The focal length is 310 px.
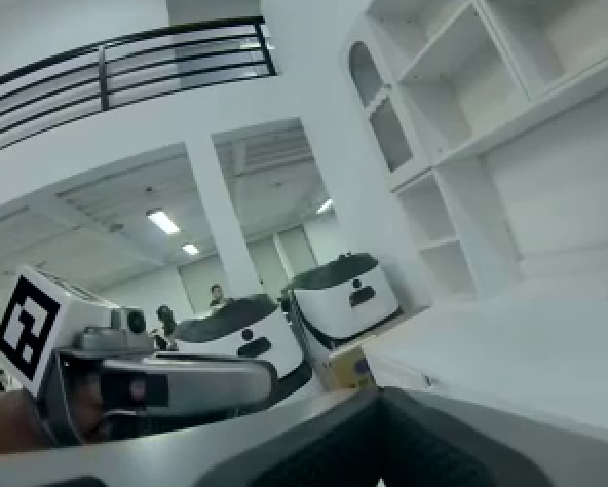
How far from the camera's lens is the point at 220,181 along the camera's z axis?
254.3cm

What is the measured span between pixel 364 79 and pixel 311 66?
1256mm

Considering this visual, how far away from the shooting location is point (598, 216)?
0.621 meters

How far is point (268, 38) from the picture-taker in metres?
2.996

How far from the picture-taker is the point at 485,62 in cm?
81.1

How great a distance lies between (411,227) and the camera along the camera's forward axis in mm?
1179

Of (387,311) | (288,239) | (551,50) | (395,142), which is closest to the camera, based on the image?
(551,50)

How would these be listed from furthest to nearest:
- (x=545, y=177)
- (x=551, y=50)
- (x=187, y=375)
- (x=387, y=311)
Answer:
1. (x=387, y=311)
2. (x=545, y=177)
3. (x=551, y=50)
4. (x=187, y=375)

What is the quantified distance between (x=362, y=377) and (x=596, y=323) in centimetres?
104.4

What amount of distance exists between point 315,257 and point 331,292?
2.590 meters

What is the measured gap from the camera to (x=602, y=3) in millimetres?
404

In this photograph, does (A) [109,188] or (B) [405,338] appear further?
(A) [109,188]

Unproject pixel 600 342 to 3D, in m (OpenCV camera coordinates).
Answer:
(0.560, 0.205, 0.413)

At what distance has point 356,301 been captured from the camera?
1.715m

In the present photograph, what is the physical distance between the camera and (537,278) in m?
0.888

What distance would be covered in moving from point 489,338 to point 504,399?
27.6cm

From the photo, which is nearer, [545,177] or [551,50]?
[551,50]

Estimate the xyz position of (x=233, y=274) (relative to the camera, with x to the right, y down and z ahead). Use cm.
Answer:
(-56.3, 24.3, 249.7)

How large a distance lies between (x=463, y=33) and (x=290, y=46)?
2.161m

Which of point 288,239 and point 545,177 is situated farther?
point 288,239

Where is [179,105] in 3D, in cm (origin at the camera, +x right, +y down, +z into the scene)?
(-110.2, -115.4, 253.9)

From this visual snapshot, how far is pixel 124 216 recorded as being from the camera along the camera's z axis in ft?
12.789

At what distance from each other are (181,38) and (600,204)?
383.5 centimetres
